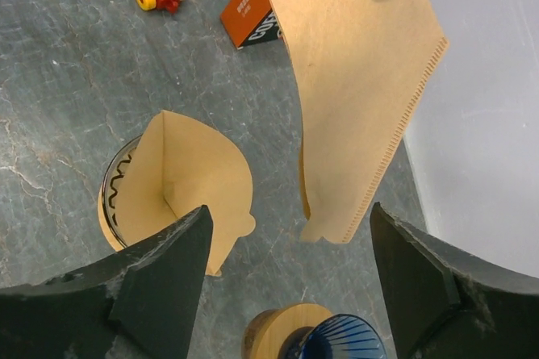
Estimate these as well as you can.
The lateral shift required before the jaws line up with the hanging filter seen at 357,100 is 2.5 cm right.
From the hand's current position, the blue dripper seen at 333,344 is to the right.
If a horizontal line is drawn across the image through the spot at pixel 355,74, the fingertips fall below it.
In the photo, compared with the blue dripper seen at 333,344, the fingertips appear higher.
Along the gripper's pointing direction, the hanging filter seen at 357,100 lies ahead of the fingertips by 1.9 cm.
